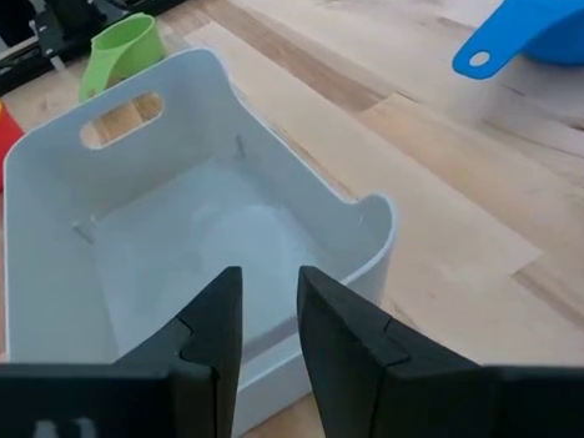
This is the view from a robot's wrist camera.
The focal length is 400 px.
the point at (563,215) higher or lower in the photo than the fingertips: higher
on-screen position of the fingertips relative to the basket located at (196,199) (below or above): below
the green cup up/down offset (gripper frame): up by 7.6 centimetres
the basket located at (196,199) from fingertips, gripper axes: left by 3.9 centimetres, down by 3.1 centimetres and forward by 17.3 centimetres
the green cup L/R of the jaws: left
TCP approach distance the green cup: 34.5 centimetres
